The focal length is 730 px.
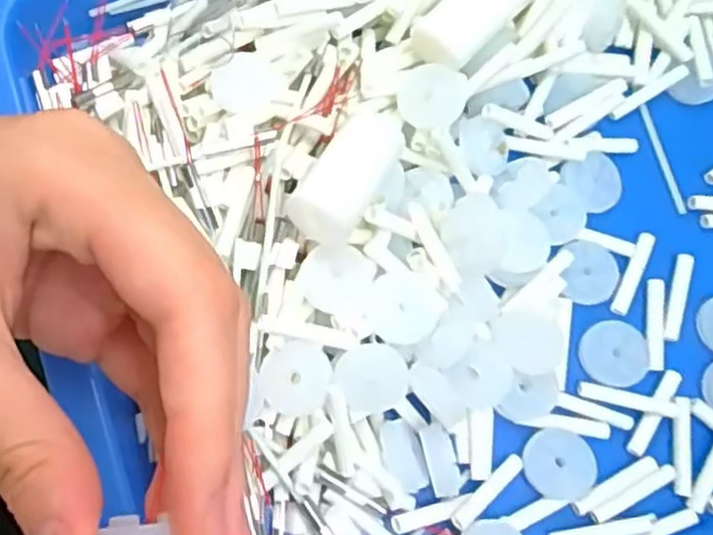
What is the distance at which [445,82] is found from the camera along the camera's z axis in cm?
23.4

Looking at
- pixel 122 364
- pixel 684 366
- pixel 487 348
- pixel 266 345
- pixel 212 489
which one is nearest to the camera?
pixel 212 489

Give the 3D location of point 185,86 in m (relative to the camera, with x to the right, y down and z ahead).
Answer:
(-0.055, -0.058, 0.225)

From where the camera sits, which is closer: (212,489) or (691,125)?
(212,489)

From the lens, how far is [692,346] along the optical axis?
27.0 cm

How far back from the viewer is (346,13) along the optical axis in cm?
23.8

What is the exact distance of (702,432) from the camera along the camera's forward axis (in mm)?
263

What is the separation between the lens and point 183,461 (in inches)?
4.87

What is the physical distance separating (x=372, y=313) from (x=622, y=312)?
0.311 ft

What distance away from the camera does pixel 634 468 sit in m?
0.256

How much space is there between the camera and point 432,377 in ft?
0.744

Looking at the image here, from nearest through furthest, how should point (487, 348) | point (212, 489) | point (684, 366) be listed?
point (212, 489) → point (487, 348) → point (684, 366)

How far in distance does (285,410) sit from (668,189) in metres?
0.160

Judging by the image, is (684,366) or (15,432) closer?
(15,432)

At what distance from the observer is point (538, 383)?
246mm

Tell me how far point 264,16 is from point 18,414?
150mm

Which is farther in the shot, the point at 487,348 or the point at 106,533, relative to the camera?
the point at 487,348

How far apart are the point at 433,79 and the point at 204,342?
13.9 centimetres

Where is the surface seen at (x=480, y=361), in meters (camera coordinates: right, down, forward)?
(0.037, 0.028, 0.240)

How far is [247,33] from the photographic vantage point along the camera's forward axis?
230 millimetres

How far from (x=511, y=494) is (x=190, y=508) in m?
0.146

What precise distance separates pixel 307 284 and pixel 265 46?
0.257 feet

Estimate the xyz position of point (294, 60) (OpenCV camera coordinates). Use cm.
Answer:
(-2.0, -6.7, 23.2)
